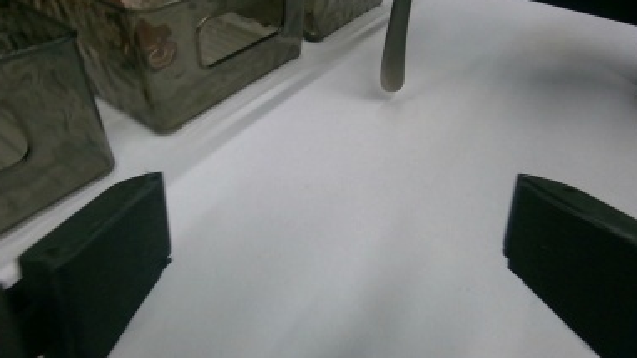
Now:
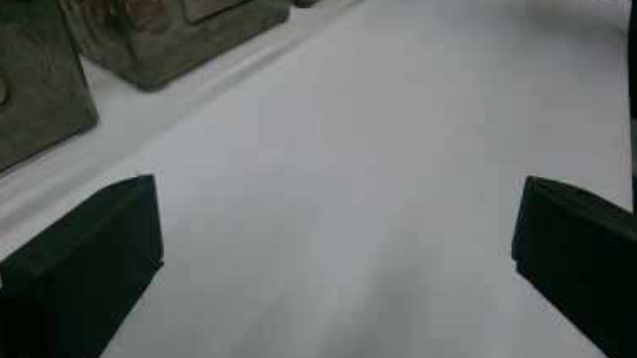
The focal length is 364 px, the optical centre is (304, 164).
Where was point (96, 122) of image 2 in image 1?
[112, 168]
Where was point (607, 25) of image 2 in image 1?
[620, 52]
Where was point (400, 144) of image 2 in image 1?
[415, 184]
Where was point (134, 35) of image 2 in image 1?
[150, 81]
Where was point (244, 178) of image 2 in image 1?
[259, 222]
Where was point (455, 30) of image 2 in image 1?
[466, 62]
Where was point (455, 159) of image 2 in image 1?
[471, 199]
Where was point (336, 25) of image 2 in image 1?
[347, 60]
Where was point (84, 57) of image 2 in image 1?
[101, 100]
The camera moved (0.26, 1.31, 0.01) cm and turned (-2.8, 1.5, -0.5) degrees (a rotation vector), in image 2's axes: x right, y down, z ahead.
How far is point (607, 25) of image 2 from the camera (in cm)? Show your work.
Same point in image 1: (620, 52)
Lens distortion: small
With the camera's turn undone = (620, 52) rotated by (2.8, -1.5, 0.5) degrees = (610, 38)
Shift in y = 38 − 25 = 13 px
Pixels from centre = 38 − 164 = -126 px
Depth = (focal length × move down − pixels from centre × move ahead) ÷ shift = (364 × 1.31 − (-126) × 0.01) ÷ 13 = (476.84 − (-1.26)) ÷ 13 = 478.1 ÷ 13 = 36.8 cm
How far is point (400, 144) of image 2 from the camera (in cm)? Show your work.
Same point in image 1: (415, 184)
Lens distortion: small
With the camera's turn undone = (415, 184) rotated by (2.8, -1.5, 0.5) degrees = (404, 167)
Shift in y = 167 − 144 = 23 px
Pixels from centre = 167 − 164 = 3 px
Depth = (focal length × move down − pixels from centre × move ahead) ÷ shift = (364 × 1.31 − 3 × 0.01) ÷ 23 = (476.84 − 0.03) ÷ 23 = 476.81 ÷ 23 = 20.7 cm
